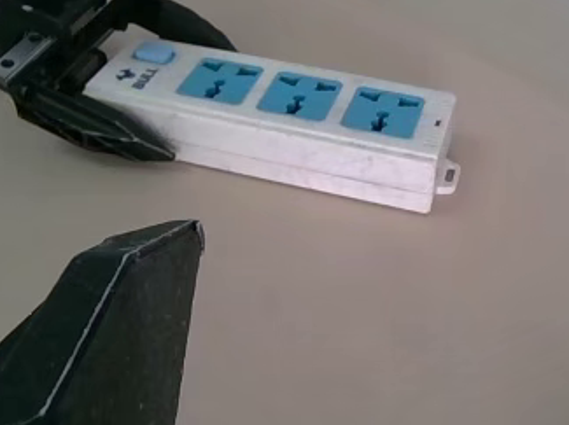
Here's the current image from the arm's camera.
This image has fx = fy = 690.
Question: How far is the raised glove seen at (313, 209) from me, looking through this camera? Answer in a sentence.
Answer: I don't see the raised glove anywhere in the frame.

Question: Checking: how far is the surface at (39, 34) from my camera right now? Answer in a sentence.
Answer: It's 33.2 centimeters away.

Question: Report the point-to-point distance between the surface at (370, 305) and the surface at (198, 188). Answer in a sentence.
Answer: That's roughly 10.8 centimeters.

